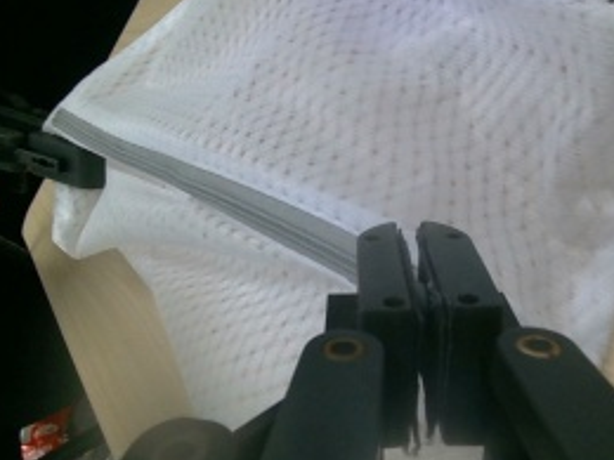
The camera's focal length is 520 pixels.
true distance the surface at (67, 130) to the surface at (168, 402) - 136 millimetres
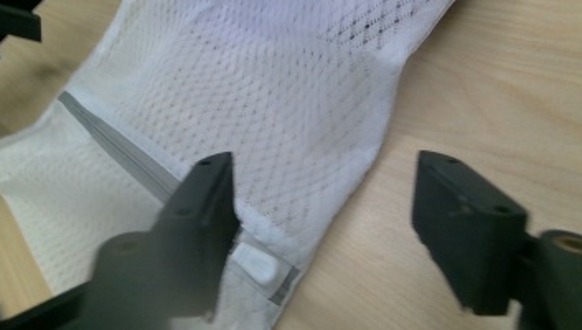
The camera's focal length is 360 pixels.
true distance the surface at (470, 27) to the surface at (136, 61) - 233 millimetres
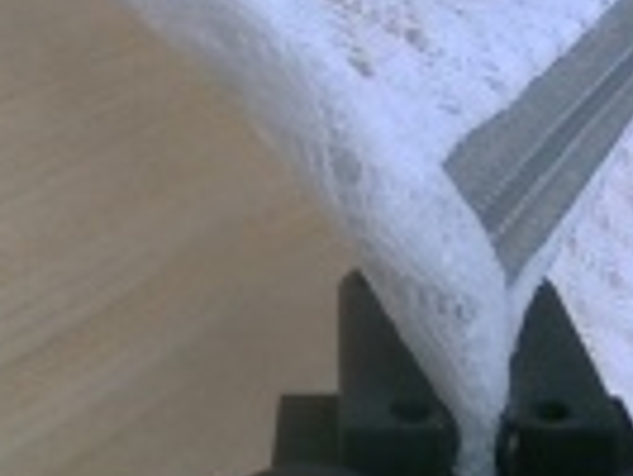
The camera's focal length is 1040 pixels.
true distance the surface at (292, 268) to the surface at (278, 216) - 8 millimetres
